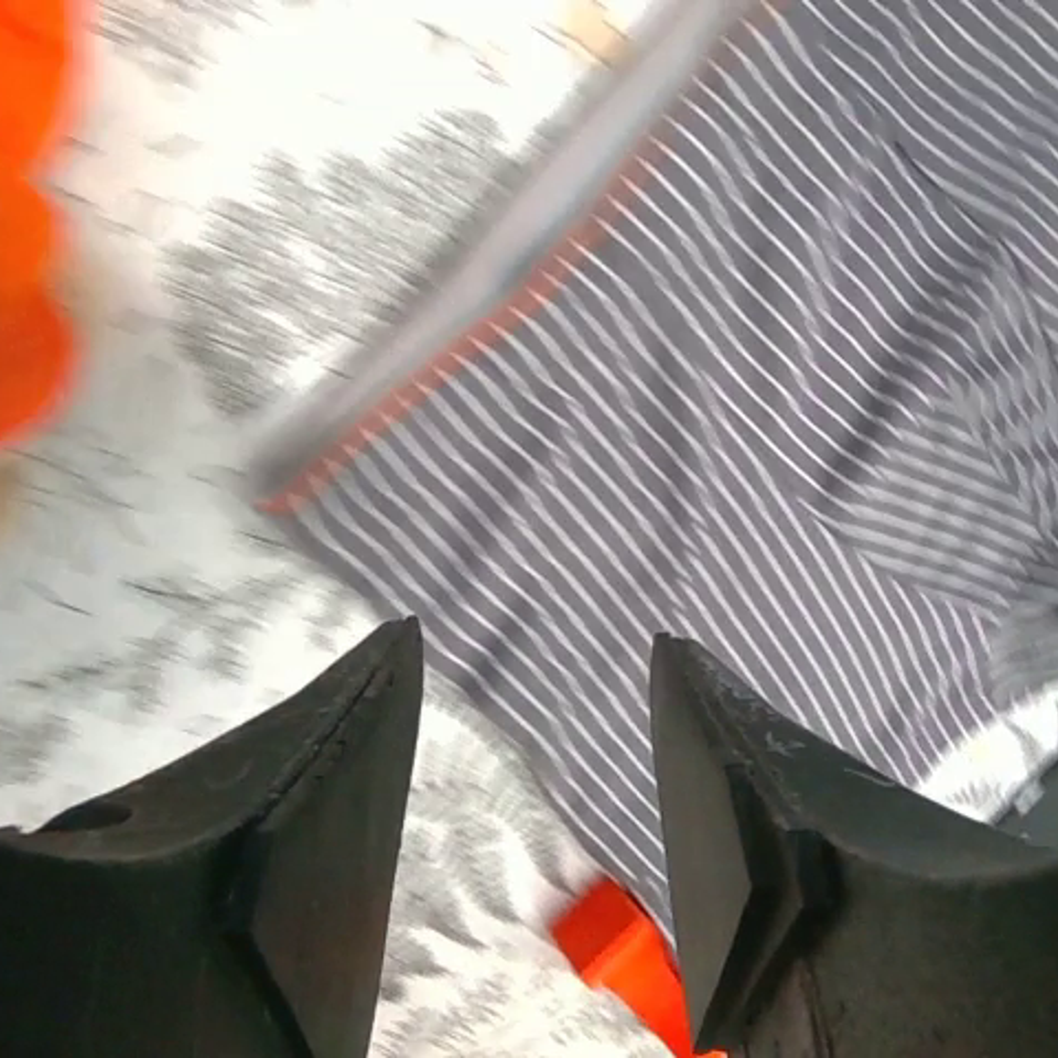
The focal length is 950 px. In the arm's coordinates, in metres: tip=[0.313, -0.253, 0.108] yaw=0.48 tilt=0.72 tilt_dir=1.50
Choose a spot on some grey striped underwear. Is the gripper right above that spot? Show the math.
Grey striped underwear: at (832, 408)
Where the gripper would land: (380, 516)
Offset right in the picture ≈ 0.136 m
Offset up in the picture ≈ 0.019 m
Picture right, in the arm's axes = (cos(yaw), sin(yaw)) = (cos(0.48), sin(0.48)) = (0.887, 0.462)
Picture up, in the arm's axes = (-sin(yaw), cos(yaw)) = (-0.462, 0.887)
Move = offset right * picture right + offset up * picture up = 0.136 * (0.887, 0.462) + 0.019 * (-0.462, 0.887) = (0.112, 0.080) m
Goal = tip + move = (0.313, -0.253) + (0.112, 0.080) = (0.425, -0.173) m
Distance to move = sqrt(0.112^2 + 0.080^2) = 0.138 m
Lined up (within 0.02 m)? 0.138 >= 0.02, so no
